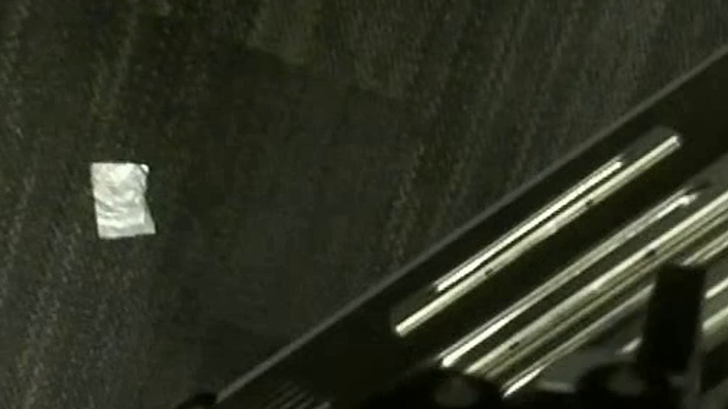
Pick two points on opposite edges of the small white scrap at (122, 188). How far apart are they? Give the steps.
Real size ≈ 7.4 cm
Edges: (119, 161), (128, 238)
Apparent size = √((128 − 119)² + (238 − 161)²) = 78 px
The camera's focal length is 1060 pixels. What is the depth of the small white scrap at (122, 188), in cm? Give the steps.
Depth = focal length × real size ÷ apparent size = 1060 × 7.4 ÷ 78 = 100.6 cm
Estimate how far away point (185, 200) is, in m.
1.024
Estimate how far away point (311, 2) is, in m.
1.001
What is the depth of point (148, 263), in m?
1.031
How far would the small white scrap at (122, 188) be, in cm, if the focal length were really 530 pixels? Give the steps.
Depth = focal length × real size ÷ apparent size = 530 × 7.4 ÷ 78 = 50.3 cm
